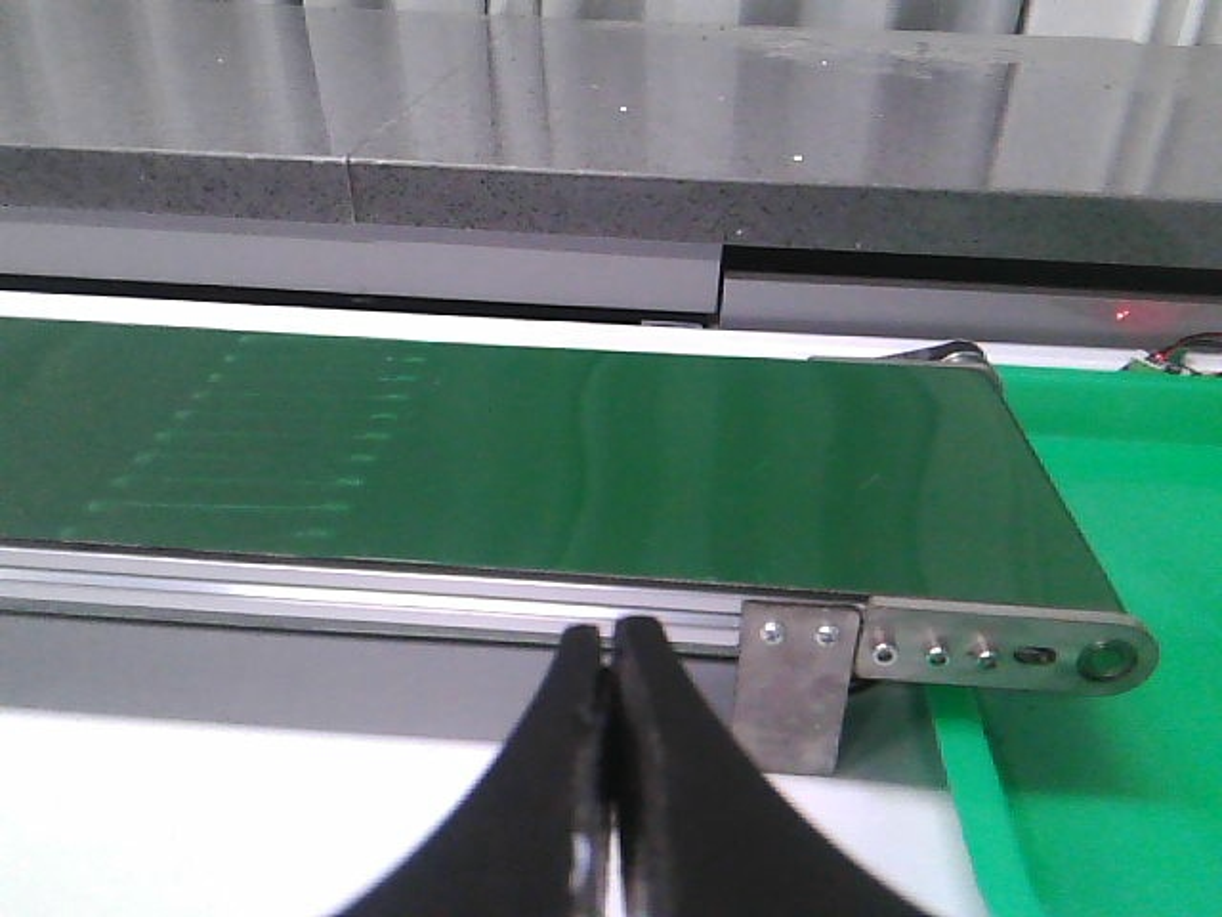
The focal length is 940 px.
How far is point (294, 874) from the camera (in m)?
0.271
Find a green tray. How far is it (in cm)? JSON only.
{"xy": [1089, 801], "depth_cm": 29.4}
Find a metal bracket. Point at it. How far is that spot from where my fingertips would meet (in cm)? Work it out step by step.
Where the fingertips would meet: pixel (628, 694), depth ≈ 11.7 cm
Metal bracket: pixel (795, 644), depth ≈ 27.6 cm
Ahead = object depth − fingertip depth = 27.6 − 11.7 = 15.9 cm
Right of the fingertips ≈ 5.3 cm
Down from the fingertips ≈ 2.9 cm
Straight-line distance = √(ahead² + right² + down²) = √(15.9² + 5.3² + 2.9²) = 17.0 cm
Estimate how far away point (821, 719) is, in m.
0.290
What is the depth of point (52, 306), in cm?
57.5
